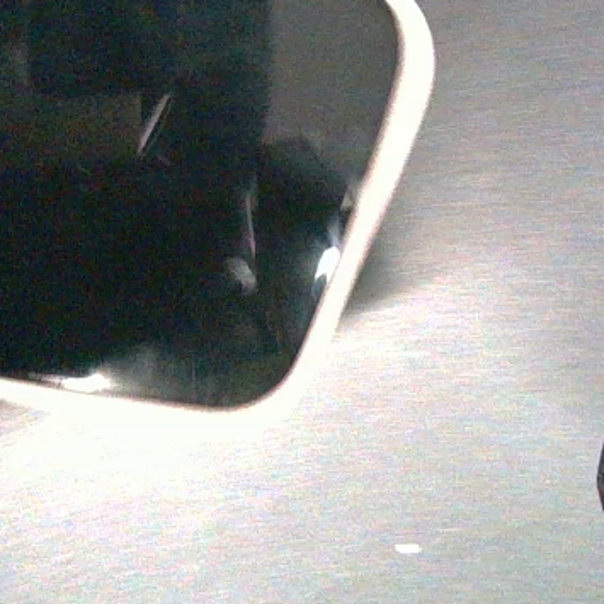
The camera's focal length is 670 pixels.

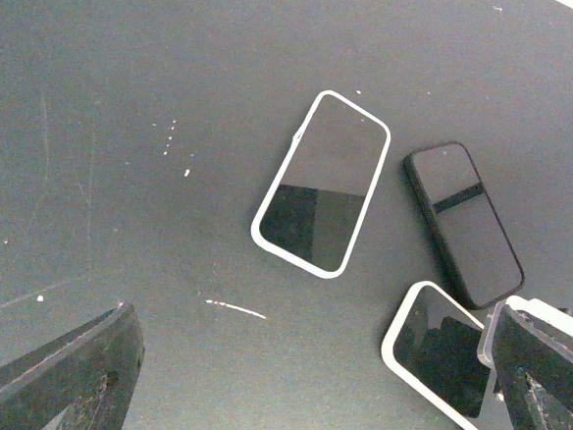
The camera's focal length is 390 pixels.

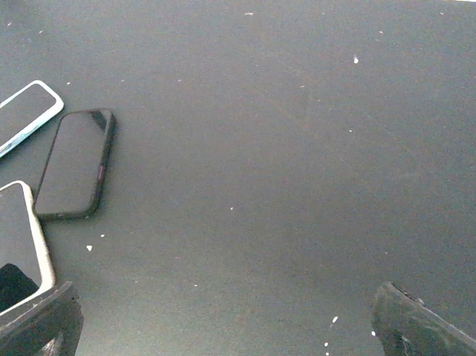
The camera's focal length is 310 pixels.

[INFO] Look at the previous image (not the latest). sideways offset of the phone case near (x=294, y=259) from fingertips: Left: 2 centimeters.
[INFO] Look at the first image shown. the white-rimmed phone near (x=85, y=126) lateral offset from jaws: Left: 3 centimeters.
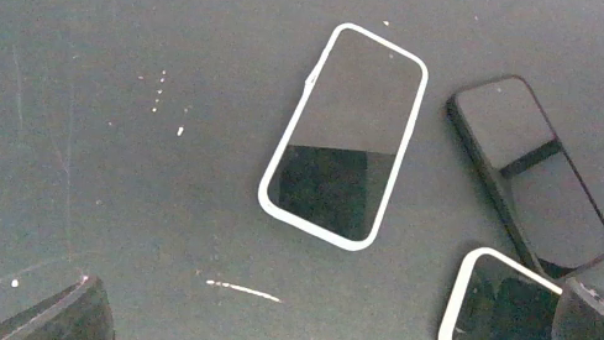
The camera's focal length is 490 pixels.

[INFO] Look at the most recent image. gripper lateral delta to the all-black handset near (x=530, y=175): Right: 14 centimeters.
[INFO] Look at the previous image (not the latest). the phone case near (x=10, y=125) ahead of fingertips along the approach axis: 34 centimeters.
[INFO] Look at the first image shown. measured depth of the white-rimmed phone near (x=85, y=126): 10 centimeters.
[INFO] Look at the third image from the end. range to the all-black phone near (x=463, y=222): 35 centimeters.
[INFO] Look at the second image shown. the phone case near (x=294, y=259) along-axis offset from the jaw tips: 16 centimeters.
